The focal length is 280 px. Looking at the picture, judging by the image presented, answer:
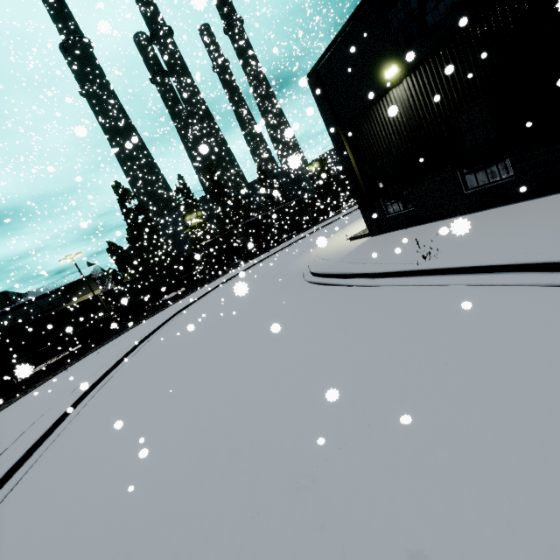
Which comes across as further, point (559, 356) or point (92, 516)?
point (92, 516)

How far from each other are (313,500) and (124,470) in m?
3.96

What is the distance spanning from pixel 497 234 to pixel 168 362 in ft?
35.5

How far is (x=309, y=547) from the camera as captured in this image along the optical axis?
2.55 metres

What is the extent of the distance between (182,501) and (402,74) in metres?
12.7

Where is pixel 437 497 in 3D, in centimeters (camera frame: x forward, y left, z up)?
(245, -138, -191)

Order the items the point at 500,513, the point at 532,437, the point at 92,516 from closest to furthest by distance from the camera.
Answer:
the point at 500,513, the point at 532,437, the point at 92,516

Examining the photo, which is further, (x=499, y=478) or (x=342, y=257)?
(x=342, y=257)

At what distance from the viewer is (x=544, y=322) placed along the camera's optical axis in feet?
12.5

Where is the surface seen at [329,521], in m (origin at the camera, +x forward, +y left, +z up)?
(2.67, -0.47, -2.30)

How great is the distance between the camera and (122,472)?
5.03 meters

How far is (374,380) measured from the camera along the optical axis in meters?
4.28

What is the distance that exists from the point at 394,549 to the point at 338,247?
14171mm

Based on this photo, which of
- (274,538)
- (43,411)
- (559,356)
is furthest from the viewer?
(43,411)

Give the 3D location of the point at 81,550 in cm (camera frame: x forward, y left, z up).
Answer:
(373, 264, -361)

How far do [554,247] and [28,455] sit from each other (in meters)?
13.1

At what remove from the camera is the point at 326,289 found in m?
9.96

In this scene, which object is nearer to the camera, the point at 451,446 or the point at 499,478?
the point at 499,478

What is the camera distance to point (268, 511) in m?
3.06

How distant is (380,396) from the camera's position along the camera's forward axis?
390 centimetres

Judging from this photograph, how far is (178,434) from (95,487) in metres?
1.56

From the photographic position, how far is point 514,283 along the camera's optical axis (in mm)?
4898

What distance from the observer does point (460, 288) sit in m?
5.71
